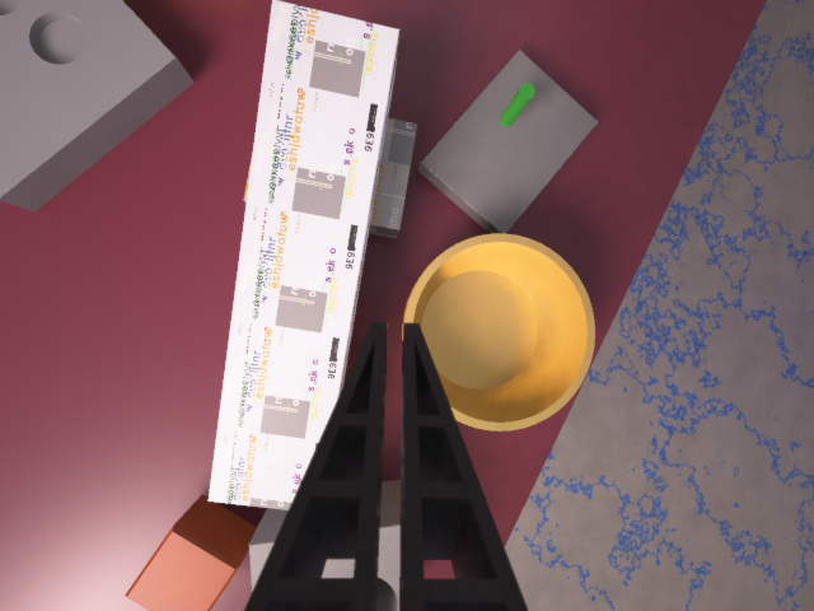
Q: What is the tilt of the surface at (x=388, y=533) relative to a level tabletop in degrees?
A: About 1 degree.
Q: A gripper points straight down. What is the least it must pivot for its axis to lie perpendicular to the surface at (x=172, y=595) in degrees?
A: About 0 degrees.
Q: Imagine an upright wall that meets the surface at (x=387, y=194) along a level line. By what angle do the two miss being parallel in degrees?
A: About 90 degrees.
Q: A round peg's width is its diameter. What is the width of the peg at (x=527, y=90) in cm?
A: About 0.9 cm.
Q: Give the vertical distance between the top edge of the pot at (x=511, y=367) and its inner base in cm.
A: About 4.0 cm.
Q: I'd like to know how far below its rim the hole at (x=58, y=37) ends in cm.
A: About 0.6 cm.
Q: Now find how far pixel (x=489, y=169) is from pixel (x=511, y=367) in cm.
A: About 12.3 cm.
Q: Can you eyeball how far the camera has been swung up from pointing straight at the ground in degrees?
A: About 6 degrees.
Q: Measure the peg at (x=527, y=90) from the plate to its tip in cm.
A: About 3.2 cm.
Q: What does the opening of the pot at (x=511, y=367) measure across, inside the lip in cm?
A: About 9.5 cm.
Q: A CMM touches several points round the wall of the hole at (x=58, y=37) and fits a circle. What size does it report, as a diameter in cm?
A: About 2.8 cm.
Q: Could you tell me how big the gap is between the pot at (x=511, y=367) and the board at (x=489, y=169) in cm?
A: About 1.0 cm.
